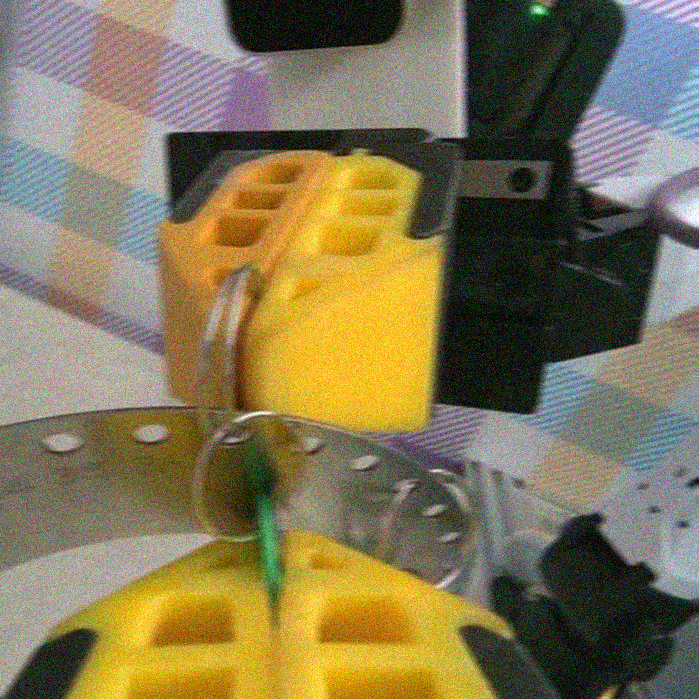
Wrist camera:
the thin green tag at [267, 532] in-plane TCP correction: 0.1 centimeters to the left and 1.2 centimeters up.
